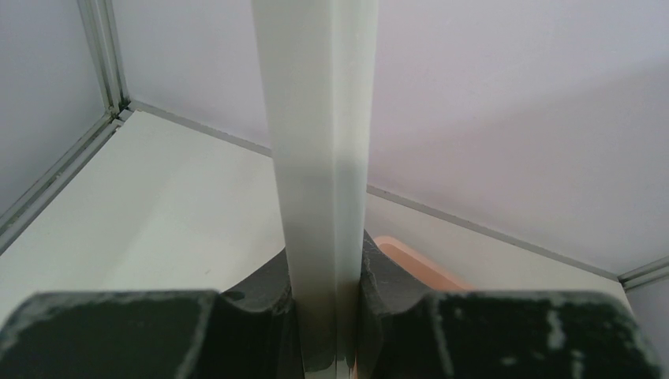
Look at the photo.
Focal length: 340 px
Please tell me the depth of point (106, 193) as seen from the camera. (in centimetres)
51.4
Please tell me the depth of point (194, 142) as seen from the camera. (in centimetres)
62.5
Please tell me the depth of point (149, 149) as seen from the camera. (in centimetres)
58.6
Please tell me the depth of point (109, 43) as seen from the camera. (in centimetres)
54.5
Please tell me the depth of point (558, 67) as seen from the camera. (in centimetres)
46.9
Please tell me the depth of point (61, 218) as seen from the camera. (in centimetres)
47.3
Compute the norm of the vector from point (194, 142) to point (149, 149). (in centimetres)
7.6
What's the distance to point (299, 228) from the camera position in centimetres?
6.8
